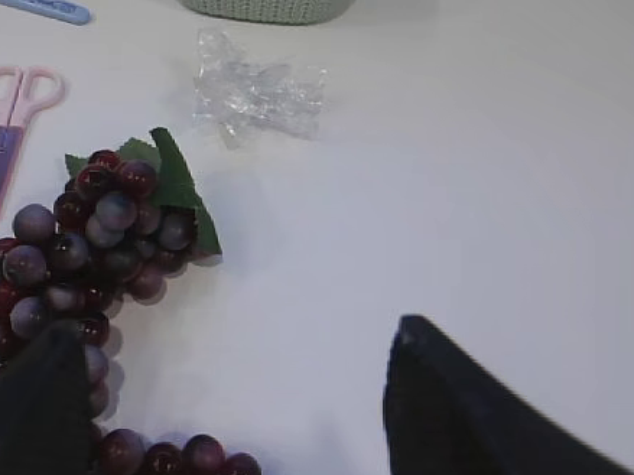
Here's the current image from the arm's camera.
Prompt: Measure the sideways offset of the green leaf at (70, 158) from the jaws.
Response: Something like 9.1cm left.

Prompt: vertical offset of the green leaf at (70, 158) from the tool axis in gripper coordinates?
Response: It's 8.2cm down in the gripper's frame.

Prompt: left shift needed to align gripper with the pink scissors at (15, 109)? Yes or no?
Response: yes

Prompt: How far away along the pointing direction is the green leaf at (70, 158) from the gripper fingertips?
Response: Close to 29.0cm.

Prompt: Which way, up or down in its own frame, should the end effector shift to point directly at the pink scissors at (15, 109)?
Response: It's down.

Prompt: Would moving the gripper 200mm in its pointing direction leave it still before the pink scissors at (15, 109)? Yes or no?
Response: yes

